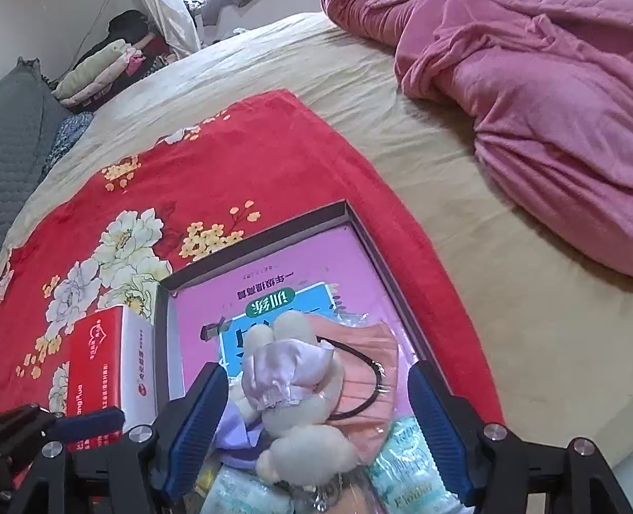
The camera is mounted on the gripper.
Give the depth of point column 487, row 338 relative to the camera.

It's roughly 23.6 cm from the lens.

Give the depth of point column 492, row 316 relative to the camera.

It's roughly 24.6 cm from the lens.

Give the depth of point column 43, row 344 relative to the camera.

It's roughly 37.5 cm from the lens.

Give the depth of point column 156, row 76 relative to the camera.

It's roughly 129.3 cm from the lens.

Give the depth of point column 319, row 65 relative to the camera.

It's roughly 72.6 cm from the lens.

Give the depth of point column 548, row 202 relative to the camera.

It's roughly 25.4 cm from the lens.

